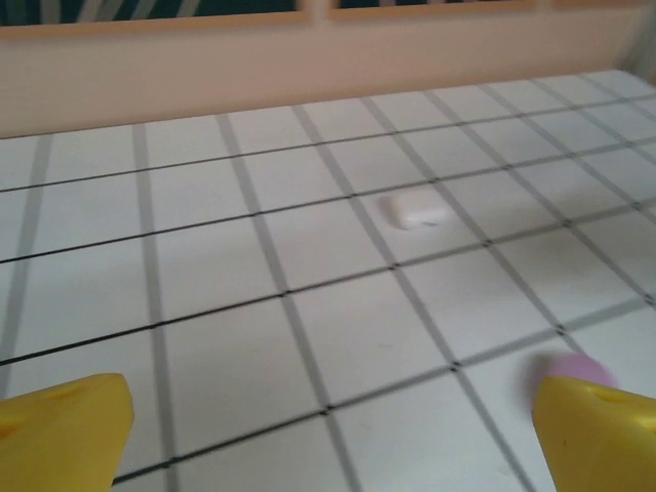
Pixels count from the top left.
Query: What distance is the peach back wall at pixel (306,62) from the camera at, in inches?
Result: 20.4 in, roughly.
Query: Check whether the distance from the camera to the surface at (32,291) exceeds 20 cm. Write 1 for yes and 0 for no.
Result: 1
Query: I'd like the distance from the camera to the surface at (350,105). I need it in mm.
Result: The camera is 553 mm from the surface at (350,105).
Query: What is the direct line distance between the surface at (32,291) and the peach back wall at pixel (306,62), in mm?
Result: I get 398 mm.
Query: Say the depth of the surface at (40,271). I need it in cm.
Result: Estimated at 33.1 cm.
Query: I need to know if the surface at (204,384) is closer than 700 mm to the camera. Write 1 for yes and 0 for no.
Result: 1
